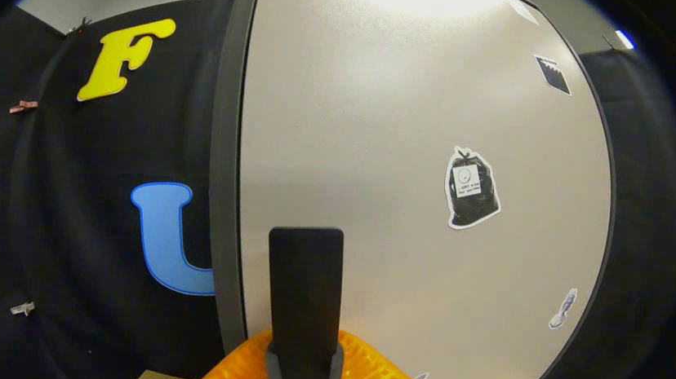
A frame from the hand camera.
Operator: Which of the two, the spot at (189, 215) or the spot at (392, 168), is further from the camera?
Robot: the spot at (189, 215)
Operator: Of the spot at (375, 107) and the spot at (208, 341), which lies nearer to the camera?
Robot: the spot at (375, 107)
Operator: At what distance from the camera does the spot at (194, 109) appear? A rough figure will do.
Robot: around 54 cm
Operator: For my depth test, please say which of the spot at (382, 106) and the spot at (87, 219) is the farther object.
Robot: the spot at (87, 219)
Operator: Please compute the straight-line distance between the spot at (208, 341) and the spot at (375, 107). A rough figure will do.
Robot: around 68 cm
